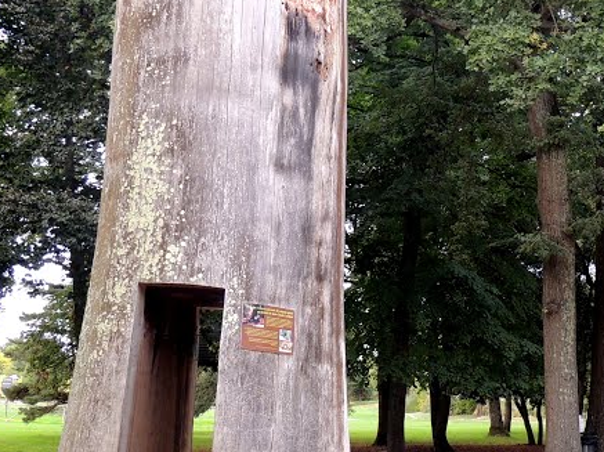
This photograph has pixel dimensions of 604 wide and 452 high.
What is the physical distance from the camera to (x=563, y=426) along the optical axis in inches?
683

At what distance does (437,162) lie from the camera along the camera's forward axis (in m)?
23.1

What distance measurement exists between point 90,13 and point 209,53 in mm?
12895

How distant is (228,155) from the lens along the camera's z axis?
25.9 ft

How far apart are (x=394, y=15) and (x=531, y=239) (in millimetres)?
4011

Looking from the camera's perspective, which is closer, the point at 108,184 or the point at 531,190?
the point at 108,184

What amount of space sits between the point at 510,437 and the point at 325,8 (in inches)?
1669

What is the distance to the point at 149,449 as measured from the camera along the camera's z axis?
886 cm

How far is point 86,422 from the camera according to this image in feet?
25.3

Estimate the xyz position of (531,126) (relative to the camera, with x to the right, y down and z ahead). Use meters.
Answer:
(3.74, -1.63, 18.13)

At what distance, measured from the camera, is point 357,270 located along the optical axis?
1111 inches

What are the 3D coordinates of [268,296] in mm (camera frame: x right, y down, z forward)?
(-216, 476, 7765)

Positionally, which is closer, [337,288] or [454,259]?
[337,288]

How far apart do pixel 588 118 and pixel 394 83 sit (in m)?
7.27

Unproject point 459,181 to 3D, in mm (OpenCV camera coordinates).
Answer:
(3079, -864, 21879)

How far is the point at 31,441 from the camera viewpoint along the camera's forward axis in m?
40.8

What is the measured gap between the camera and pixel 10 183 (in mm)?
19583

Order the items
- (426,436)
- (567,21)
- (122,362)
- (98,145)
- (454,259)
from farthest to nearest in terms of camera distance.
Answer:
(426,436) → (454,259) → (98,145) → (567,21) → (122,362)

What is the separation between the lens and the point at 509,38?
15.4 meters

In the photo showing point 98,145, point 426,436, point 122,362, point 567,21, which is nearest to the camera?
point 122,362

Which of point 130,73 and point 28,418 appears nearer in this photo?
point 130,73

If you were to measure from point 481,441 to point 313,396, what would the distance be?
3852cm

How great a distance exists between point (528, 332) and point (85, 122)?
14398 mm
